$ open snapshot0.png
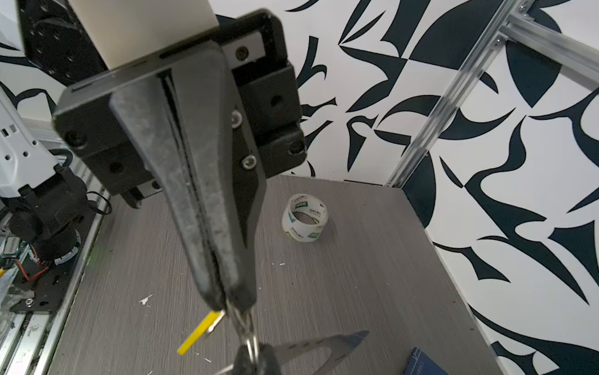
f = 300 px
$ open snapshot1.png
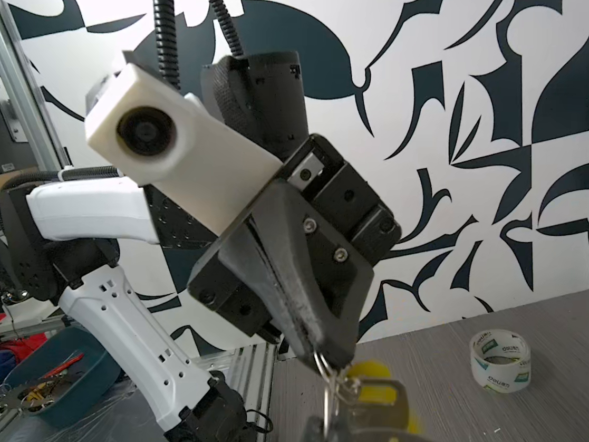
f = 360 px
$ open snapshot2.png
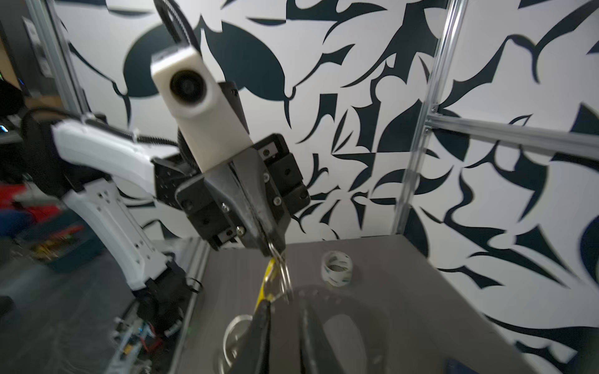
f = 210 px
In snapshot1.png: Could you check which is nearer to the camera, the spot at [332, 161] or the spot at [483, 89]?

the spot at [332, 161]

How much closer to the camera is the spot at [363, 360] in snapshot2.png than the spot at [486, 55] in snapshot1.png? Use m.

0.196 m

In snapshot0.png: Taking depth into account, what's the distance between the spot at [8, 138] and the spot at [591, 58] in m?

0.805 m

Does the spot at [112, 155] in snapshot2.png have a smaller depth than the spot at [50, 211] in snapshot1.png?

yes

